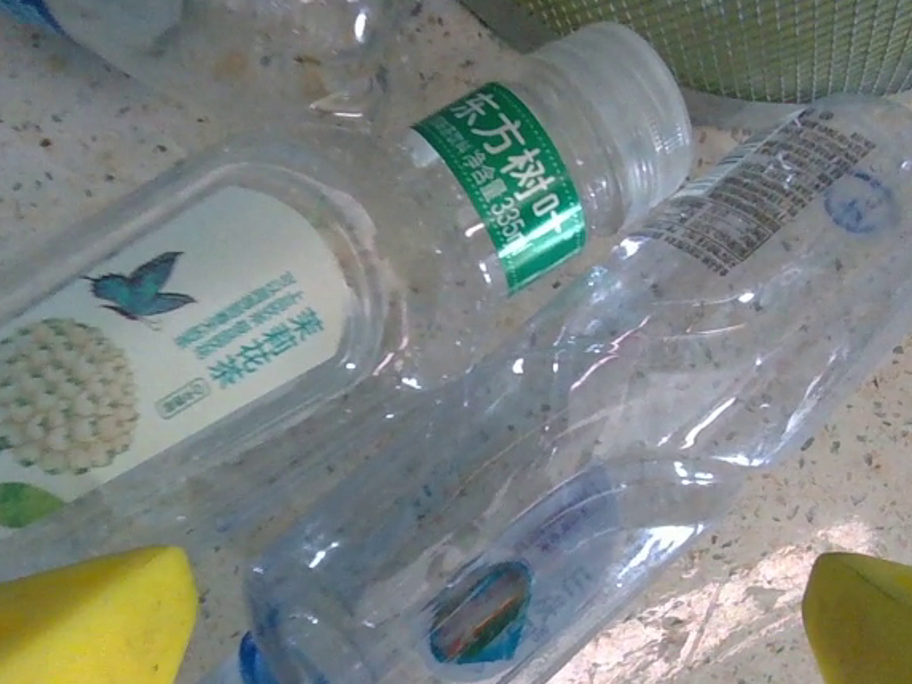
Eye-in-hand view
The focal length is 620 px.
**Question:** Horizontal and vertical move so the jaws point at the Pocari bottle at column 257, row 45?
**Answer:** 6.2 cm left, 7.2 cm up

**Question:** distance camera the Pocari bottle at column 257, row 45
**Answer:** 15.6 cm

